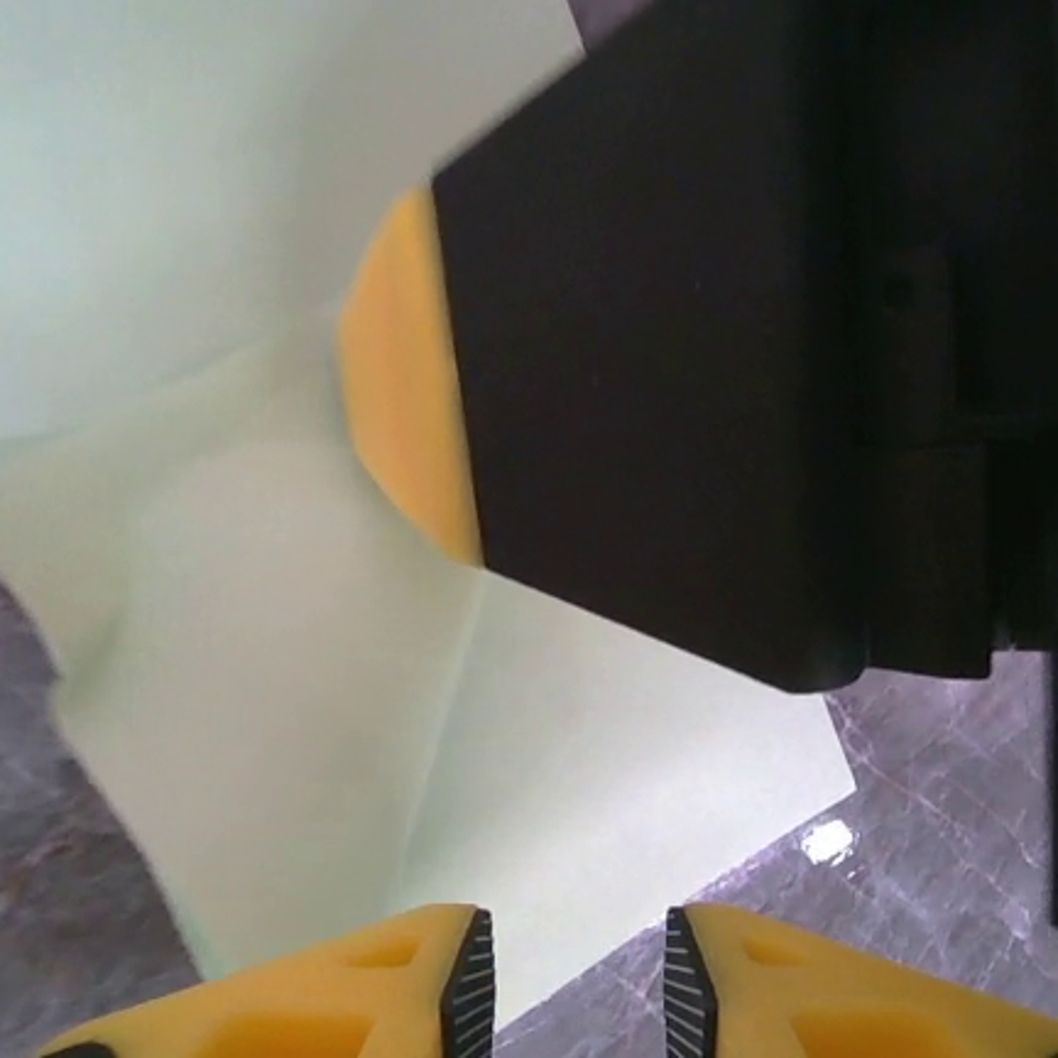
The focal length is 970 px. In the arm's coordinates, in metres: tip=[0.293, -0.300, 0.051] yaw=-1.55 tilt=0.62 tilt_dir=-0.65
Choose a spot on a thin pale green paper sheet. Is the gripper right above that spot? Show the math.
Thin pale green paper sheet: pixel (106, 197)
Spot straight below the gripper: (465, 855)
Error right in the picture ≈ -0.044 m
Error up in the picture ≈ 0.083 m
Picture right, in the arm's axes = (cos(yaw), sin(yaw)) = (cos(-1.55), sin(-1.55)) = (0.021, -1.000)
Picture up, in the arm's axes = (-sin(yaw), cos(yaw)) = (1.000, 0.021)
Move = error right × picture right + error up × picture up = -0.044 × (0.021, -1.000) + 0.083 × (1.000, 0.021) = (0.082, 0.046) m
Target = tip + move = (0.293, -0.300) + (0.082, 0.046) = (0.375, -0.254) m
Length of the move = √(0.082² + 0.046²) = 0.094 m
Lined up (within 0.02 m)? 0.094 ≥ 0.02, so no
